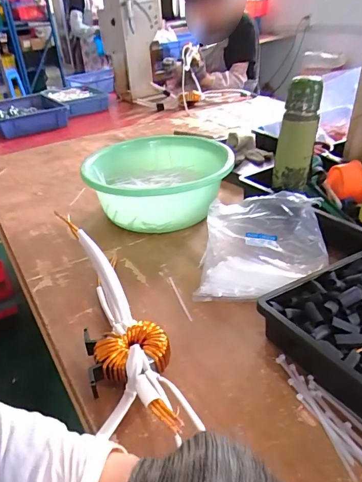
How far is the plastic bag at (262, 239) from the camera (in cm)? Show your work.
Opposite edges: (200, 260), (328, 260)
True size ≈ 21.8 cm
Size in the image = 328 - 200 = 128 px
Focal length ≈ 380 px
Depth = focal length × true size / size in the image = 380 × 21.8 / 128 = 64.7 cm
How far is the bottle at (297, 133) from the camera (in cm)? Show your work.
Opposite edges: (308, 76), (287, 191)
True size ≈ 22.6 cm
Size in the image = √((308 - 287)² + (191 - 76)²) = 117 px
Depth = focal length × true size / size in the image = 380 × 22.6 / 117 = 73.4 cm
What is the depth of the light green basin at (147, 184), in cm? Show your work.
Opposite edges: (79, 173), (235, 157)
True size ≈ 34.3 cm
Size in the image = √((235 - 79)² + (173 - 157)²) = 157 px
Depth = focal length × true size / size in the image = 380 × 34.3 / 157 = 83.0 cm
